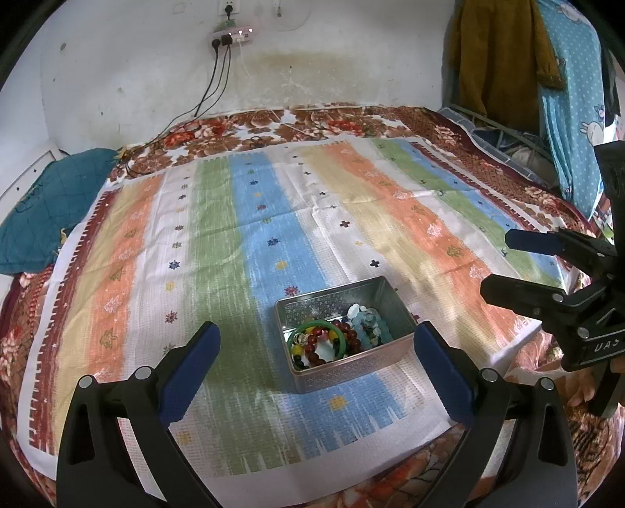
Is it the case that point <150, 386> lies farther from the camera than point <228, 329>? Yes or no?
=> No
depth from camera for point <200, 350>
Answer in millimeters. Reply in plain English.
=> I'd say 89 millimeters.
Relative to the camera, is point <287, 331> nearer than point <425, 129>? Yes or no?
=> Yes
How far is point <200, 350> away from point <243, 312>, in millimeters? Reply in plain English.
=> Approximately 236 millimeters.
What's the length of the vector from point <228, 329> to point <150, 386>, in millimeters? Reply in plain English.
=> Estimated: 248 millimeters.
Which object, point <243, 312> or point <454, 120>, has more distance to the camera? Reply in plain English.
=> Point <454, 120>, by depth.
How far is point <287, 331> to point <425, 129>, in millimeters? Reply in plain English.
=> 1120 millimeters
